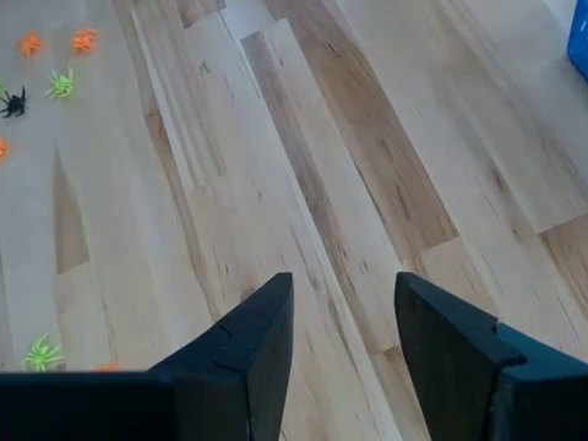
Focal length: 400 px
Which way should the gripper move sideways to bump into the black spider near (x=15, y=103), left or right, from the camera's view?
left
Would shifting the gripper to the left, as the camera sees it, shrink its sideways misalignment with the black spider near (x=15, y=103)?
yes
